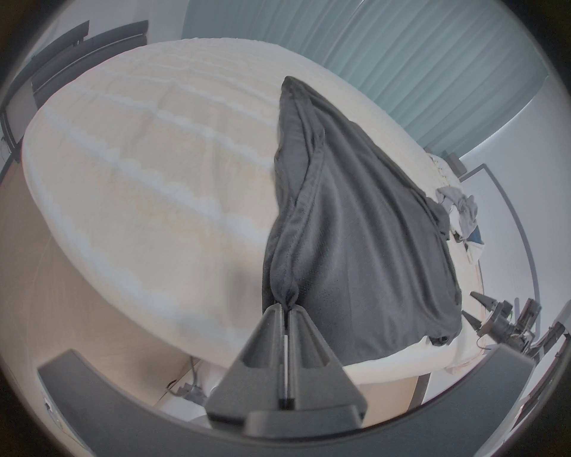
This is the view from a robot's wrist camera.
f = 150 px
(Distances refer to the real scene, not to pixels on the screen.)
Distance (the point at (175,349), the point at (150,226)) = 8.4 cm
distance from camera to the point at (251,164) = 13.7 cm
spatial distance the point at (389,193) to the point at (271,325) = 24.0 cm
